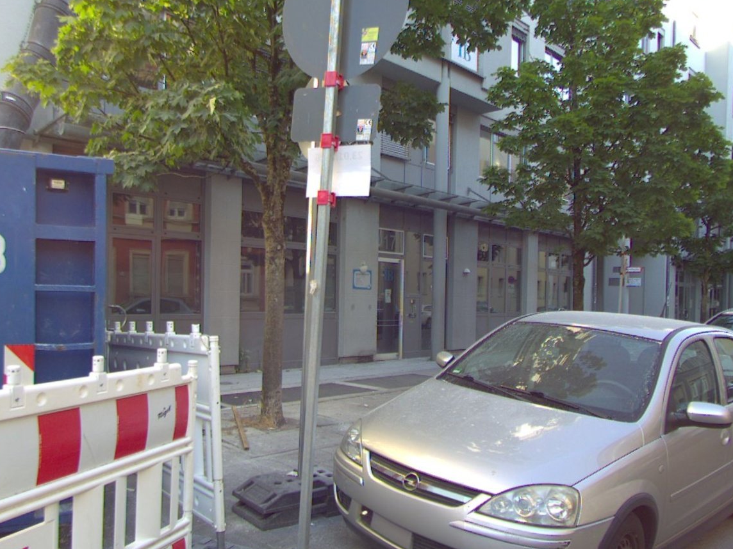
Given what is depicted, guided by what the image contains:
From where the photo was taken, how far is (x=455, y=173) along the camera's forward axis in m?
16.6

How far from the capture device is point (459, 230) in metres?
16.6

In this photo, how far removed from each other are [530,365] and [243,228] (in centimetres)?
1253

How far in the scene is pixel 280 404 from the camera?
8026 millimetres

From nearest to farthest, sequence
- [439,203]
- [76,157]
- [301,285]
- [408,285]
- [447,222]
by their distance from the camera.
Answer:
[76,157], [301,285], [439,203], [447,222], [408,285]

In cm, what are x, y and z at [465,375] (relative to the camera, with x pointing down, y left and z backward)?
(64, -64, -424)

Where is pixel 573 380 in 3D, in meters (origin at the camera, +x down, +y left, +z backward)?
(0.62, -1.23, -3.93)

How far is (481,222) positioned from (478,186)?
3.30ft

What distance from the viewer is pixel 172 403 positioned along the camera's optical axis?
7790 mm

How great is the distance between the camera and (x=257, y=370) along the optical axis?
454 inches

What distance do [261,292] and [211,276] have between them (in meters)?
1.27

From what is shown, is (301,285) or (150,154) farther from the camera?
(301,285)

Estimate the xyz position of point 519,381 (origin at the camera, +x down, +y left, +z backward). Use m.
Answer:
(0.64, -0.93, -4.02)

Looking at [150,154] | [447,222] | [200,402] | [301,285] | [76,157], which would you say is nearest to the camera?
[76,157]

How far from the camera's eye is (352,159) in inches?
110

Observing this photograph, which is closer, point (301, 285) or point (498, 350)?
point (498, 350)

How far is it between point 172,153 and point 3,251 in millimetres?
3115

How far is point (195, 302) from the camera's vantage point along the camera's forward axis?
10.8 meters

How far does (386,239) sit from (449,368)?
43.8ft

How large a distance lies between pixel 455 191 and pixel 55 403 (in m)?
9.87

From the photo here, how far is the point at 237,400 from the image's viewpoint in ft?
26.9

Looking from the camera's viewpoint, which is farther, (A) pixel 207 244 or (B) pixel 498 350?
(A) pixel 207 244

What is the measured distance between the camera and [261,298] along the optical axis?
469 inches
